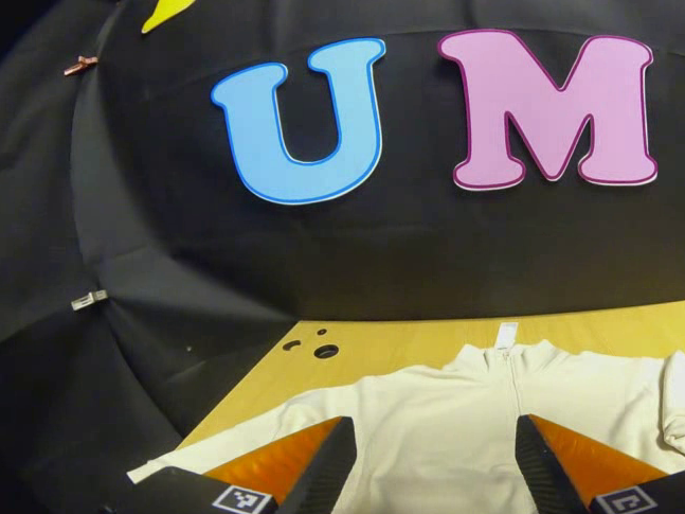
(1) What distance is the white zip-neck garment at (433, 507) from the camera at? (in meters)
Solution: Estimated at 0.262 meters.
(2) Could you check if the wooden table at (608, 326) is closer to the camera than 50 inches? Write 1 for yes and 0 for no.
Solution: 1
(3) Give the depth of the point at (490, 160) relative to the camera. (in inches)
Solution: 18.8 inches.
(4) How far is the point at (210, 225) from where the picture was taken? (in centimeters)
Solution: Close to 72.7 centimeters.
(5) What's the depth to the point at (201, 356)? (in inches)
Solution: 32.0 inches.
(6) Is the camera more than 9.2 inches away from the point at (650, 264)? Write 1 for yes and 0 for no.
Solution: 1
